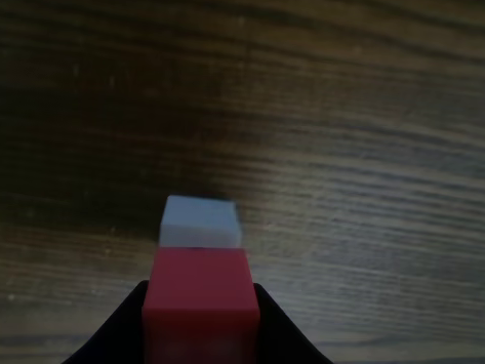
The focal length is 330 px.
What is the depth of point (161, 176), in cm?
12.8
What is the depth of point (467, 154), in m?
0.126
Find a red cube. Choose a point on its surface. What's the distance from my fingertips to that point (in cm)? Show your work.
Where the fingertips would meet: pixel (196, 303), depth ≈ 9.6 cm
Red cube: pixel (201, 312), depth ≈ 7.3 cm
Ahead = object depth - fingertip depth = 7.3 - 9.6 = -2.3 cm
Right of the fingertips ≈ 0.1 cm
Down from the fingertips ≈ -0.7 cm
Distance = √(ahead² + right² + down²) = √((-2.3)² + 0.1² + (-0.7)²) = 2.4 cm
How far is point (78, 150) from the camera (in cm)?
12.5
